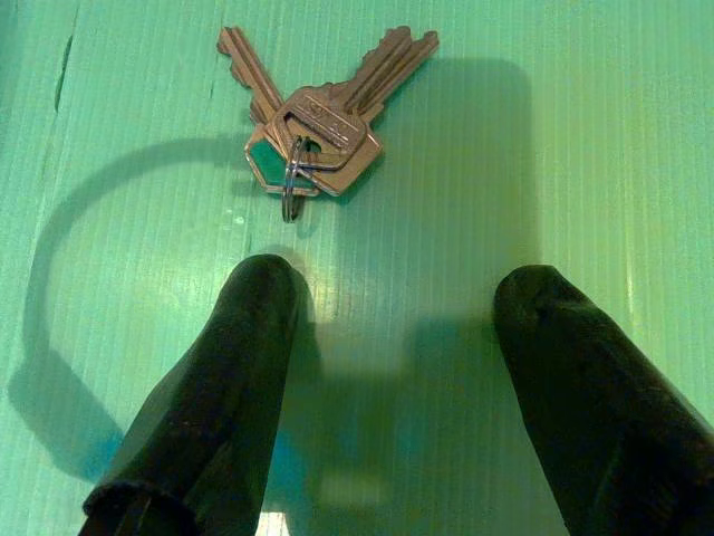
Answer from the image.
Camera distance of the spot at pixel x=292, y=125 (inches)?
4.2 in
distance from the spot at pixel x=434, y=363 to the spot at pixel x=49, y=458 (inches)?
3.6 in
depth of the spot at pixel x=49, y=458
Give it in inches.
4.0 in
